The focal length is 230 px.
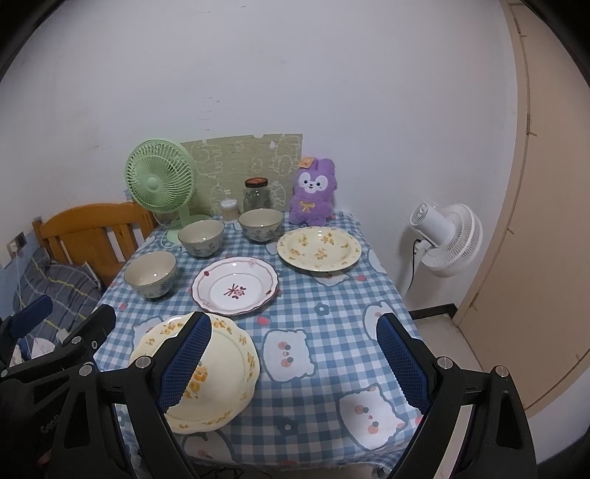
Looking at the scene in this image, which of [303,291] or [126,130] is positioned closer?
[303,291]

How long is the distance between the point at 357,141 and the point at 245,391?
2.478ft

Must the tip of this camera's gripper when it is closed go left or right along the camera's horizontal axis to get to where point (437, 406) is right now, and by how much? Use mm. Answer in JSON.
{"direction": "right", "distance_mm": 44}

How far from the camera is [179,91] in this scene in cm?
52.6

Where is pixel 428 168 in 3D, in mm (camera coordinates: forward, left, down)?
(735, -531, -334)

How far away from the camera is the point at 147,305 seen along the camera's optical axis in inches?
16.32

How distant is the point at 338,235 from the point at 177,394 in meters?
0.576

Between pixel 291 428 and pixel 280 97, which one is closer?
pixel 291 428

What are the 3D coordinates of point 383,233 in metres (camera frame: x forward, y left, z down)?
(0.883, -0.371, -0.080)

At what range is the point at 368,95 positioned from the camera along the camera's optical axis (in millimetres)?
587

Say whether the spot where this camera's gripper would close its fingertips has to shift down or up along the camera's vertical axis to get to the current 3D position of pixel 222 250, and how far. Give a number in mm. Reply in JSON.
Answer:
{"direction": "up", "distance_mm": 44}

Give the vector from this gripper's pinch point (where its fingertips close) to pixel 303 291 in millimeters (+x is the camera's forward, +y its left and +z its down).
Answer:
(336, -19, 43)

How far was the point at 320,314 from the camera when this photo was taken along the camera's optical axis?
1.356 feet

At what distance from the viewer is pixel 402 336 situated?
0.087 meters

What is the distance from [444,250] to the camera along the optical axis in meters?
0.669

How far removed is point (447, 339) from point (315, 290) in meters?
1.197

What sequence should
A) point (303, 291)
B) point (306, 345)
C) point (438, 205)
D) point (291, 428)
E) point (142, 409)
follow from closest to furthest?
point (142, 409) < point (291, 428) < point (306, 345) < point (303, 291) < point (438, 205)

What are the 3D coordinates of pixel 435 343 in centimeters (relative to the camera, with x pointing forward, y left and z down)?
(108.8, -84.9, 54.3)

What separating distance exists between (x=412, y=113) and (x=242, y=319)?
83.9cm

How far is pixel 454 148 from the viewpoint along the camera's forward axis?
2.240 feet

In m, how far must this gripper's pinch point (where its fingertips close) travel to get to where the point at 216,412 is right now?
0.230

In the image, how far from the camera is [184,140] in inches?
24.70

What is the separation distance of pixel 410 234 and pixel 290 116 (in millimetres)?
680

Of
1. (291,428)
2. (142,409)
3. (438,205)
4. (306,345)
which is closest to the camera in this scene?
(142,409)

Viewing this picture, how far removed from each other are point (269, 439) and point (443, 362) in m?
0.266

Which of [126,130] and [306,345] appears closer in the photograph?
[306,345]

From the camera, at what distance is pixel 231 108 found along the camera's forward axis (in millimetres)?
590
